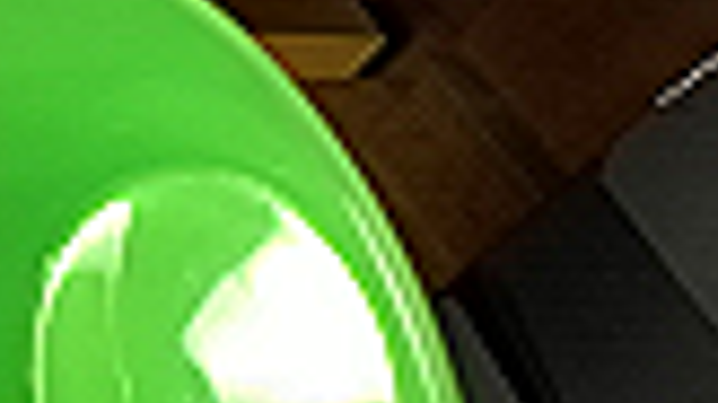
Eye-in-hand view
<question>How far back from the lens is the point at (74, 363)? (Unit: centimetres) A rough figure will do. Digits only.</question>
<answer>19</answer>
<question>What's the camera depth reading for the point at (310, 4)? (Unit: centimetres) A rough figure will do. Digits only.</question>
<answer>103</answer>
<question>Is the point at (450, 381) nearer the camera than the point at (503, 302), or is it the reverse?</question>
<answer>point at (450, 381)</answer>
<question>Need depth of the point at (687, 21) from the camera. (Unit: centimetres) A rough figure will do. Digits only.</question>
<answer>89</answer>
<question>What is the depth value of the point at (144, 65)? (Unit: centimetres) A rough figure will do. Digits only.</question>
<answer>15</answer>
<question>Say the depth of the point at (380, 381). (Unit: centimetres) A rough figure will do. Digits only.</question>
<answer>16</answer>
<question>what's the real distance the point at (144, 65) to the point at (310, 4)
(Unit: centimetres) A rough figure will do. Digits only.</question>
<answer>90</answer>
